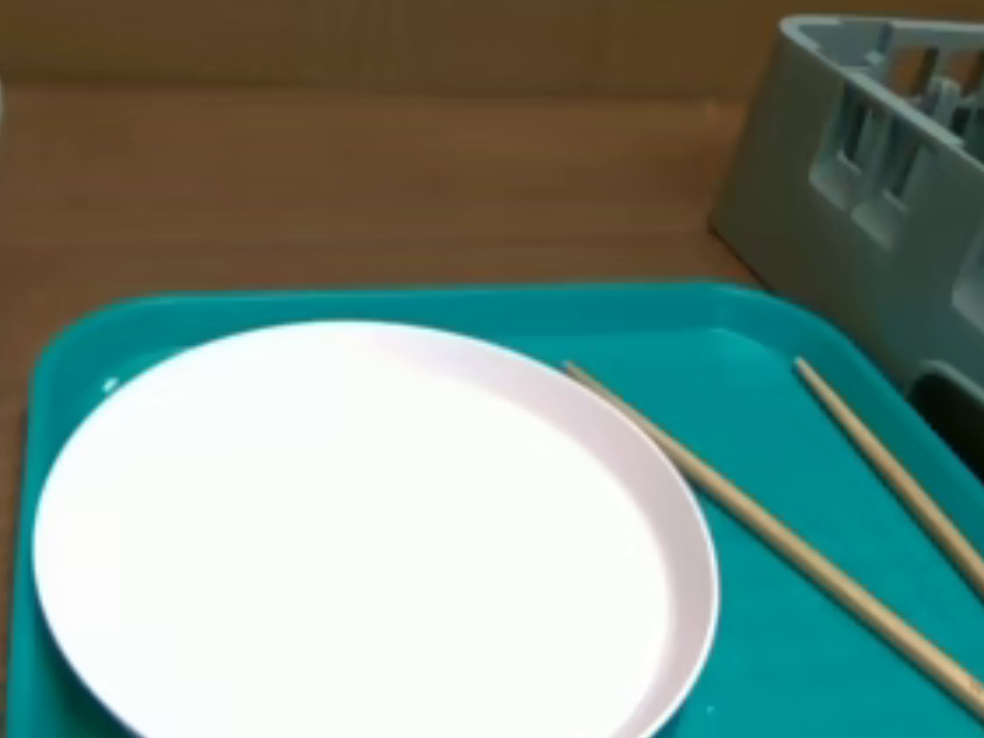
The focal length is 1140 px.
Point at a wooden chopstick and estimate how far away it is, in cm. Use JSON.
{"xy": [772, 529], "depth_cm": 36.1}
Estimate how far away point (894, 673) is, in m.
0.32
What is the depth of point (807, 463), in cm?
40.2
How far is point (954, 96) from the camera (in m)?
0.55
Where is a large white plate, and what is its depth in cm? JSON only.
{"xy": [379, 575], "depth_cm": 32.2}
